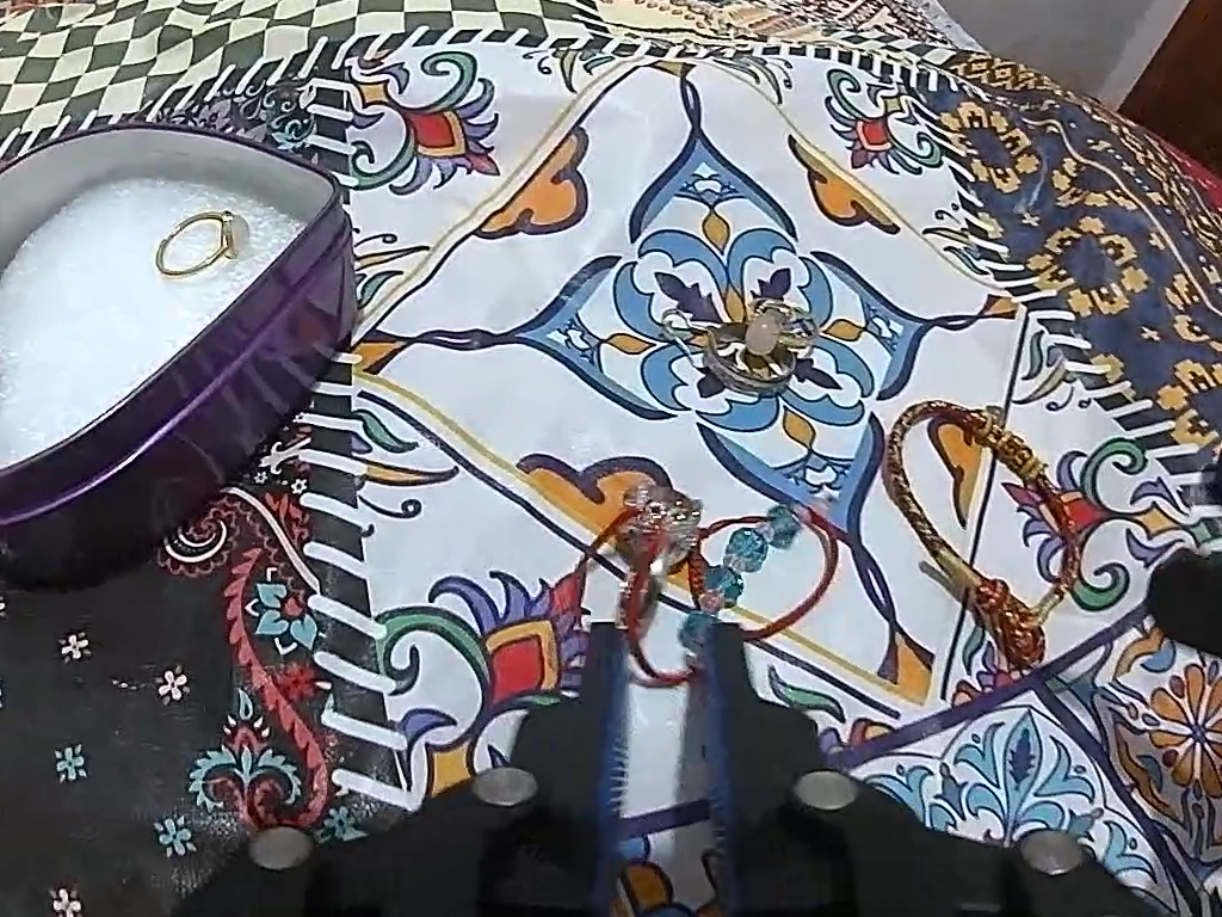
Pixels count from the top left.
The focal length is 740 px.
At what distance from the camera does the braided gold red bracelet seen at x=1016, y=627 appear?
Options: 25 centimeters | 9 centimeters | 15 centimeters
15 centimeters

